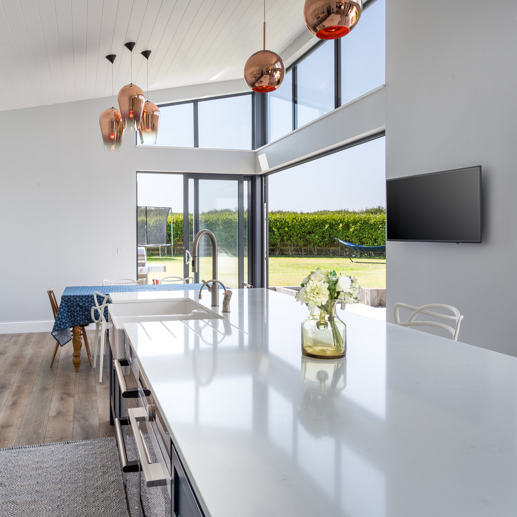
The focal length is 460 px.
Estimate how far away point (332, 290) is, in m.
1.379
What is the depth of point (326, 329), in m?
1.435
